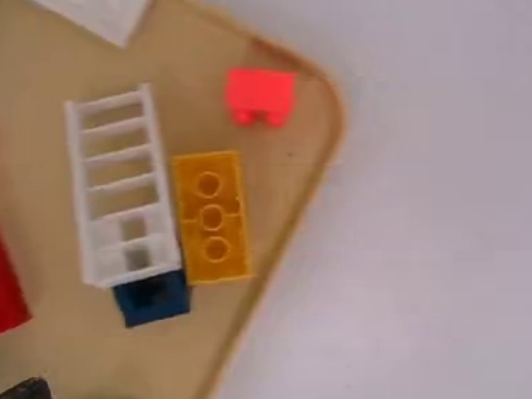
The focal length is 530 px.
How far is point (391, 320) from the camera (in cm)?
29.8
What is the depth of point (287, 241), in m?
0.288
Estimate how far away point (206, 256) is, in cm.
26.4
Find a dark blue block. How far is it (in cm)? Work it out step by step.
Location: (151, 301)
Endpoints: (118, 308), (189, 289)
Apparent span = √((189 − 118)² + (308 − 289)²) = 73 px
True span ≈ 3.4 cm
Distance = focal length × true span / apparent span = 530 × 3.4 / 73 = 24.7 cm
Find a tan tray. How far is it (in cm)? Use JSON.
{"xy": [41, 199], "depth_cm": 28.1}
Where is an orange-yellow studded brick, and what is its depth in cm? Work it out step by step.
Location: (215, 217)
Endpoints: (204, 153), (221, 281)
Apparent span = √((221 − 204)² + (281 − 153)²) = 129 px
True span ≈ 6.4 cm
Distance = focal length × true span / apparent span = 530 × 6.4 / 129 = 26.3 cm
